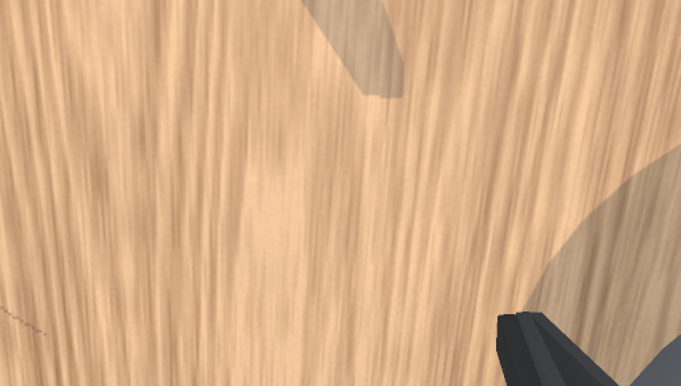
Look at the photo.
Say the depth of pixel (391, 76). roughly 10.2 cm
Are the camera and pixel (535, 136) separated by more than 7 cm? yes
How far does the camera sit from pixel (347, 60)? roughly 10.1 cm
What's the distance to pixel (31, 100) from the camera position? roughly 10.4 cm
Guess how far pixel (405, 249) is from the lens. roughly 11.3 cm
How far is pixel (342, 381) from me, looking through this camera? roughly 12.2 cm
